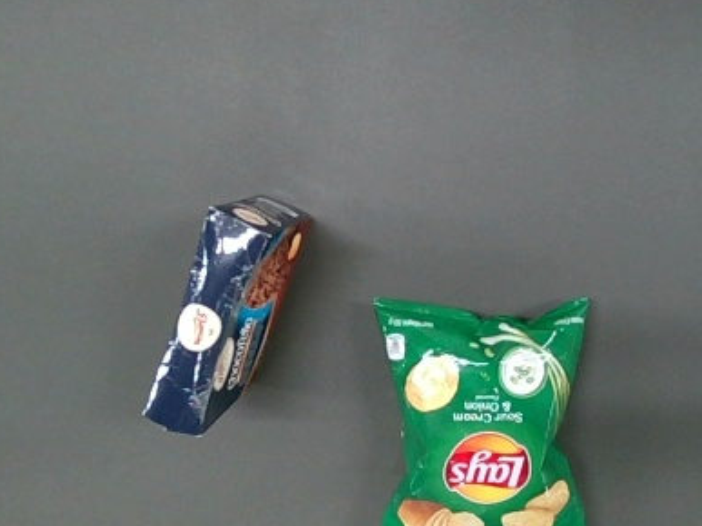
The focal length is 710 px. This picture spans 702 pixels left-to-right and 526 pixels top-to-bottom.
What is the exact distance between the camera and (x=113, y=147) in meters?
0.571

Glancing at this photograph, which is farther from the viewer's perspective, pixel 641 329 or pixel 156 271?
pixel 156 271

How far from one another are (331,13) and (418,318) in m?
0.233

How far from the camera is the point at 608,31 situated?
508mm

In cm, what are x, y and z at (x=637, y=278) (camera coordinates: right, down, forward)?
(22.4, 1.1, 52.8)

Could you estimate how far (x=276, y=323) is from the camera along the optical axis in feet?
1.901

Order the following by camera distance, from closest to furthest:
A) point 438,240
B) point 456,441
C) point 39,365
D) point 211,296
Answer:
point 211,296, point 456,441, point 438,240, point 39,365

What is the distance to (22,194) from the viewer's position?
1.921ft

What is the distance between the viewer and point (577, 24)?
0.511m

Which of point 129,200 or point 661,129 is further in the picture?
point 129,200

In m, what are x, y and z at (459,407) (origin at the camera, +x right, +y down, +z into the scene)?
(0.080, 0.105, 0.503)

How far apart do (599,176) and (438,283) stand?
0.149 metres

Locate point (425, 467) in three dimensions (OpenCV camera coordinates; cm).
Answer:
(5.6, 15.3, 51.6)

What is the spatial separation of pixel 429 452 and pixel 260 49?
0.324 meters

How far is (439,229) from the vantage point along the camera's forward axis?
1.795 feet

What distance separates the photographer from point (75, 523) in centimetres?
62.2

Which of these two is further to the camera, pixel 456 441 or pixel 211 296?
pixel 456 441

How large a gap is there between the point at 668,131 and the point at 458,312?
20.9cm

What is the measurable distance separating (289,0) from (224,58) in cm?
6.4

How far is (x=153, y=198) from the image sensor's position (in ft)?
1.873

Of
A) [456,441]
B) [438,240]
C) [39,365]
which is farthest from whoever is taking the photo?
[39,365]

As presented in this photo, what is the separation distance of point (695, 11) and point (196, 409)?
17.71 inches

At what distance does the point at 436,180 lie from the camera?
542 millimetres
